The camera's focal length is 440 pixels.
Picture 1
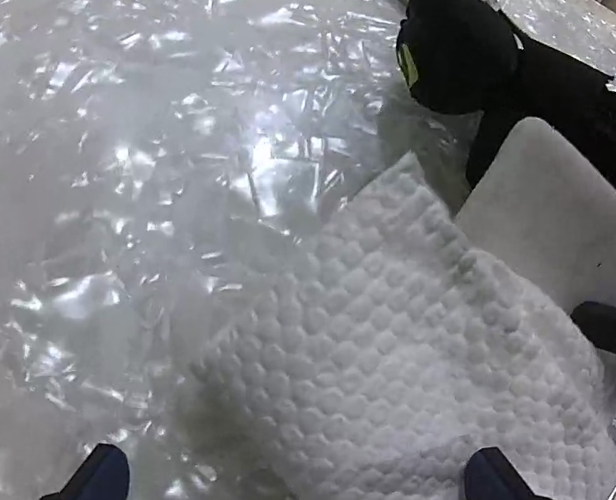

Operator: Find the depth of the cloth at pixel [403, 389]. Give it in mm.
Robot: Approx. 100 mm.
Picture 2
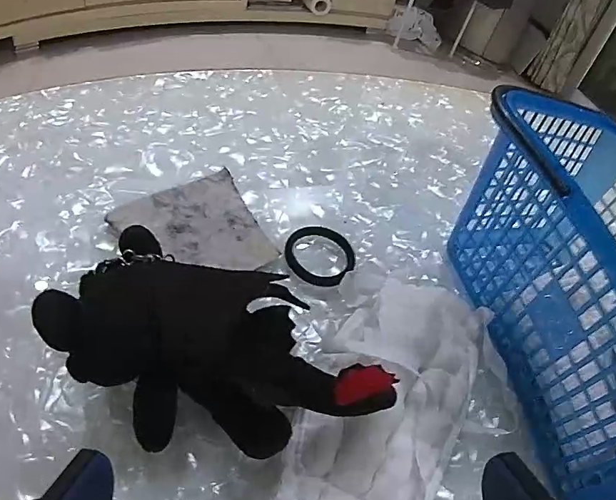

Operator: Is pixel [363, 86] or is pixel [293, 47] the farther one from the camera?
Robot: Pixel [293, 47].
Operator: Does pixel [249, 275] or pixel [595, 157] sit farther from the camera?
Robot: Pixel [595, 157].
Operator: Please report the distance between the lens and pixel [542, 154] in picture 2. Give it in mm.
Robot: Approx. 198 mm.
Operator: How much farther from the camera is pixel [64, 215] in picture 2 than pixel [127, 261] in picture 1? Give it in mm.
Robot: 139 mm.
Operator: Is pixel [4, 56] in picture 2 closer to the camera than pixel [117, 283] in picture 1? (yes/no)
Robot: No.
